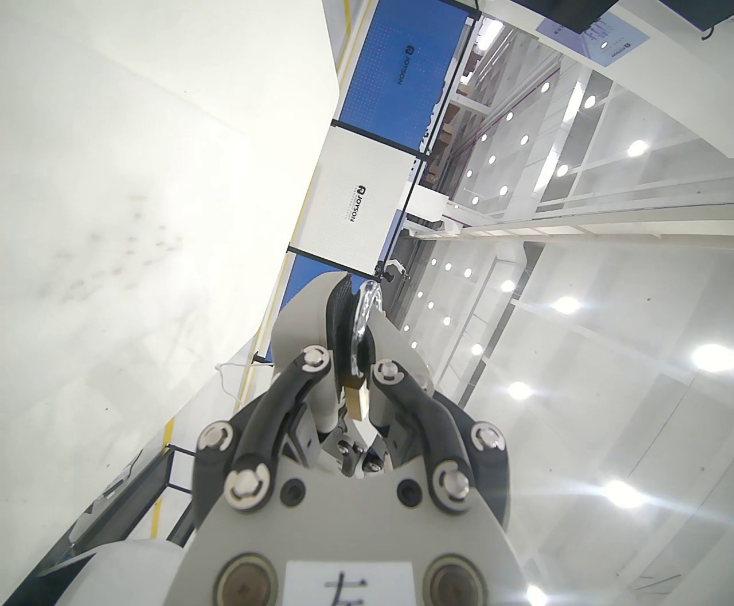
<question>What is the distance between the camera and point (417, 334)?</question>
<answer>Approximately 722.8 centimetres.</answer>
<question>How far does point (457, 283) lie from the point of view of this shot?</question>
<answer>Approximately 657.5 centimetres.</answer>
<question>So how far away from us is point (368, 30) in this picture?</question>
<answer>Approximately 233.6 centimetres.</answer>
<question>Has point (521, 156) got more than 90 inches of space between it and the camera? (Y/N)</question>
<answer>Y.</answer>
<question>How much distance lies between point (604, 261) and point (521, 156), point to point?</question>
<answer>Approximately 261.0 centimetres.</answer>
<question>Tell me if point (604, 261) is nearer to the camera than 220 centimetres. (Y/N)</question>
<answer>N.</answer>
